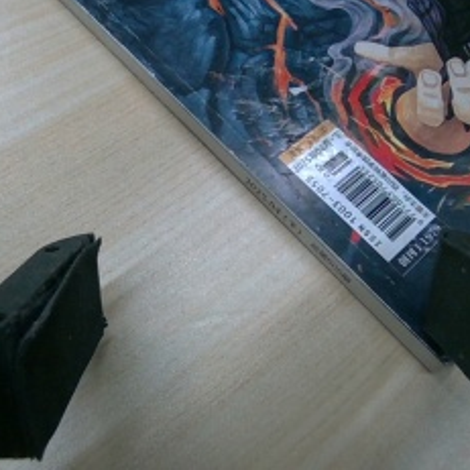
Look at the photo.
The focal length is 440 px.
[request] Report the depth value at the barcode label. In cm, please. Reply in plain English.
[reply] It's roughly 11.4 centimeters from the lens.
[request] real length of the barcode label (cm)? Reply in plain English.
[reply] Around 3.9 centimeters long.
